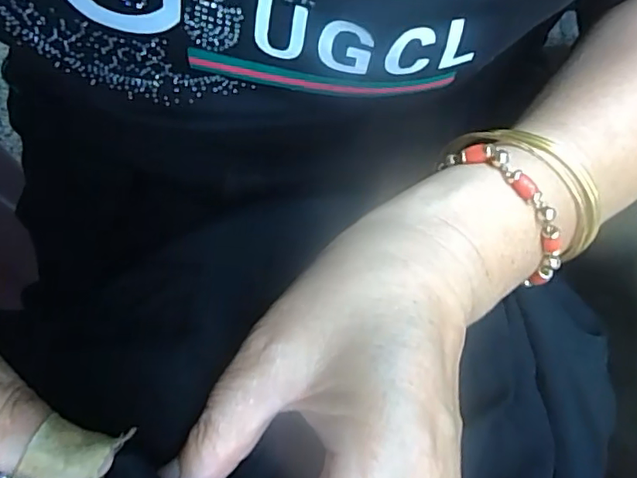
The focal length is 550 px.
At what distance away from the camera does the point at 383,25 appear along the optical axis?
0.183 m

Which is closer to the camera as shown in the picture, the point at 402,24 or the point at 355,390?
the point at 355,390

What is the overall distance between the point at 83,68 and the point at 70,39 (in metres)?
0.016

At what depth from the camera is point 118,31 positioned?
20.0 centimetres

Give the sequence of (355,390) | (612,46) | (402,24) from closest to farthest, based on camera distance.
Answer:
(355,390) → (402,24) → (612,46)

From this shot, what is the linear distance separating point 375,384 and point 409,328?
2.0 cm

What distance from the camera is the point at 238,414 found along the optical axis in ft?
0.513

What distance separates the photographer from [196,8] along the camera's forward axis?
191 millimetres

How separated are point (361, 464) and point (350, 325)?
3.7 centimetres

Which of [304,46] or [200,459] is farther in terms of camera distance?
[304,46]

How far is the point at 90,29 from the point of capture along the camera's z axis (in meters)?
0.199

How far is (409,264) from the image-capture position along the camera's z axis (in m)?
0.168

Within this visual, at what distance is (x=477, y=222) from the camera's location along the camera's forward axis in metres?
0.184

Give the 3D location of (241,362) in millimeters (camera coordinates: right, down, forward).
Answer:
(-23, 36, 161)

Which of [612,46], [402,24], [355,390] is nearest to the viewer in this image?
[355,390]

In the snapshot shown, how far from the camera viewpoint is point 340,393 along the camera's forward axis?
5.73 inches

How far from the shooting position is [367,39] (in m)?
0.187

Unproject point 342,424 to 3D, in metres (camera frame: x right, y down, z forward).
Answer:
(0.006, 0.047, 0.141)

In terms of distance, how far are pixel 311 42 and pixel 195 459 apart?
14.0cm

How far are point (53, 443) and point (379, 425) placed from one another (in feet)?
0.274

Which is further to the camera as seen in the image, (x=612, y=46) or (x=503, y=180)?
(x=612, y=46)

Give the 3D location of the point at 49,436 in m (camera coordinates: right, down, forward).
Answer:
(-0.070, 0.051, 0.142)

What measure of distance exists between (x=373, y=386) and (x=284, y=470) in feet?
0.154
